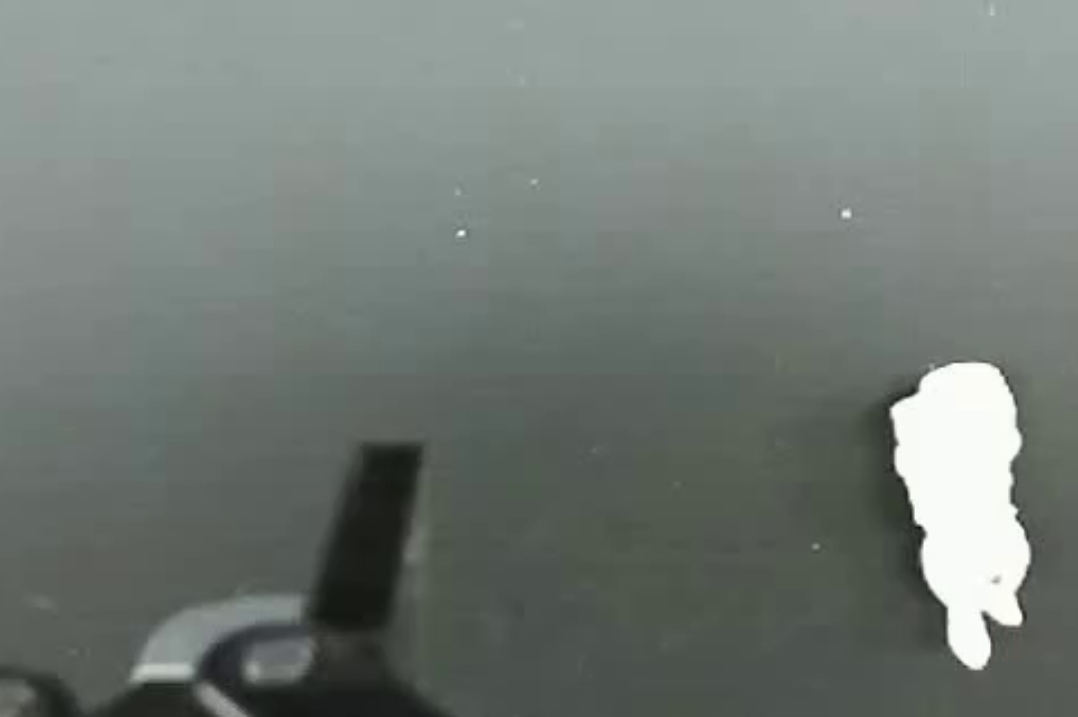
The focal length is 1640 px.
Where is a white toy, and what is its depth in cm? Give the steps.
Pixel: (964, 503)
Edge pixels: (950, 364), (976, 668)
Span in pixels = √((976 − 950)² + (668 − 364)²) = 305 px
Physical span ≈ 10.2 cm
Depth = focal length × physical span ÷ span in pixels = 1640 × 10.2 ÷ 305 = 54.8 cm
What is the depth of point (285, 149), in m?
0.507
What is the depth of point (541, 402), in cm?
53.5
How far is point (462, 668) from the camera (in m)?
0.566
